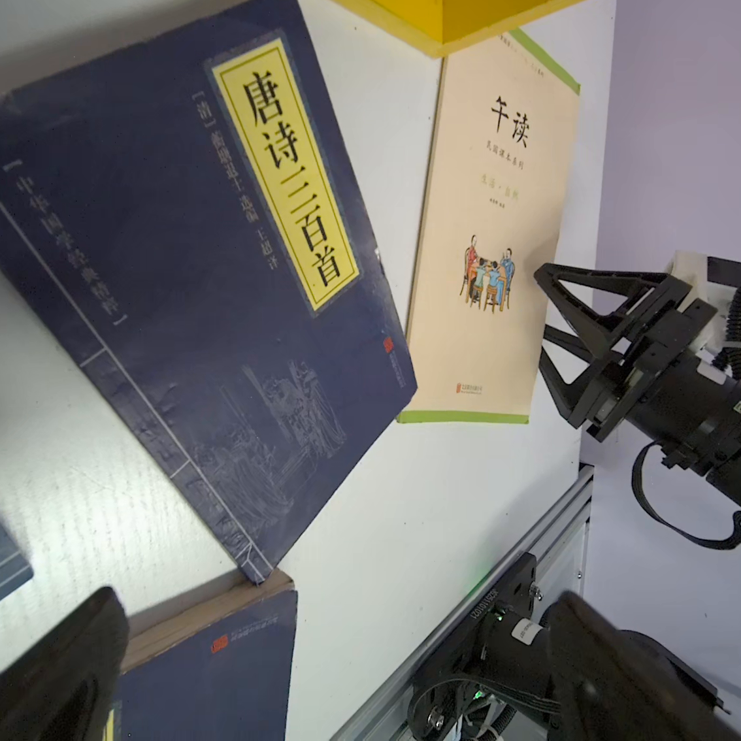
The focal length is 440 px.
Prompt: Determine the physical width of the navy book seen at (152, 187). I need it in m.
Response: About 0.133 m.

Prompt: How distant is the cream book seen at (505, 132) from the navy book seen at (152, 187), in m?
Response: About 0.266 m.

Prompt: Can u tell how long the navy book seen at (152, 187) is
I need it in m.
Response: About 0.189 m.

